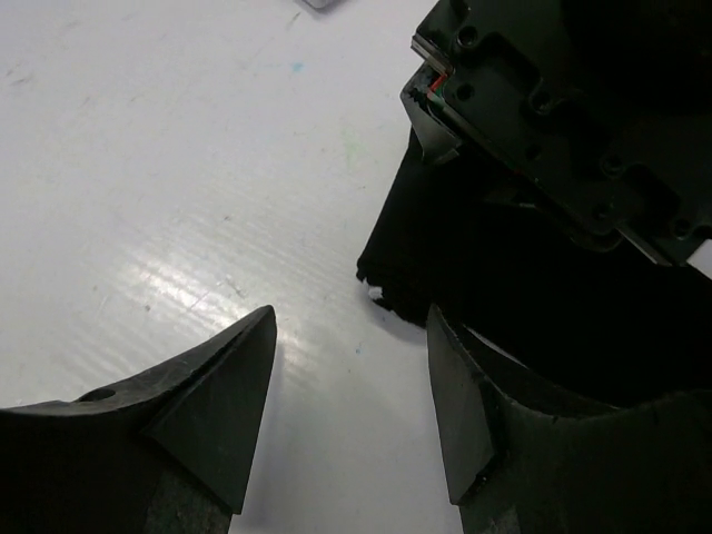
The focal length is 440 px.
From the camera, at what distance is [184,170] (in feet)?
0.641

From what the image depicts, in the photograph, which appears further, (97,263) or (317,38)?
(317,38)

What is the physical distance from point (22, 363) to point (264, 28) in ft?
0.633

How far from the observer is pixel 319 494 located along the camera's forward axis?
15.4cm

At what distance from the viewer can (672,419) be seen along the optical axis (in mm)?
33

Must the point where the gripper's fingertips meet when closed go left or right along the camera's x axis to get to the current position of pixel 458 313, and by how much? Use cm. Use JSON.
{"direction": "right", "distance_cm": 4.3}

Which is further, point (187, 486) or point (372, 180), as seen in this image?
point (372, 180)

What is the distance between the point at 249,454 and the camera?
0.117 meters

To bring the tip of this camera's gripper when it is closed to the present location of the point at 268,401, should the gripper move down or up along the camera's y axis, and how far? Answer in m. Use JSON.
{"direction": "down", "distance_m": 0.033}

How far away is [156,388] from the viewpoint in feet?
0.260

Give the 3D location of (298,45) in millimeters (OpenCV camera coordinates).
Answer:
(-35, -117, 232)

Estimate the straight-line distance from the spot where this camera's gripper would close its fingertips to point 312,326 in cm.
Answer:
3.2

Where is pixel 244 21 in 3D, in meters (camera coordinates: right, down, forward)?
(-0.065, -0.131, 0.233)

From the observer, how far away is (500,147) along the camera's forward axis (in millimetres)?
101

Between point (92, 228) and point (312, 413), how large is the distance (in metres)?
0.118

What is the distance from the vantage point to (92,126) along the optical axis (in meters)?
0.198

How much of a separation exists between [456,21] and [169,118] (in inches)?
6.17

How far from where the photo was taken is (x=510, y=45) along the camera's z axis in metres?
0.092

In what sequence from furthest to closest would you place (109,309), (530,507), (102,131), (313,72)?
(313,72)
(102,131)
(109,309)
(530,507)

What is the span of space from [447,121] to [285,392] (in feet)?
0.370

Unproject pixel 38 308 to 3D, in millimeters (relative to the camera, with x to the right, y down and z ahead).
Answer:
(-125, 17, 166)

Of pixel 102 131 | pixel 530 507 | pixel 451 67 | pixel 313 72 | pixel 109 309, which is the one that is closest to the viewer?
pixel 530 507

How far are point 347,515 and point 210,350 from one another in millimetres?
90

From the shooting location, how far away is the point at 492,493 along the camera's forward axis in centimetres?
7.1

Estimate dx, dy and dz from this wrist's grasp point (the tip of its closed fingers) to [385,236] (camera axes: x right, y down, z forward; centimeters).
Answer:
(1.3, -3.0, 2.2)

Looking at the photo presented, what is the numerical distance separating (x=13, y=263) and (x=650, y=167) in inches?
8.50

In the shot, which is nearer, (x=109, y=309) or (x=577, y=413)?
(x=577, y=413)
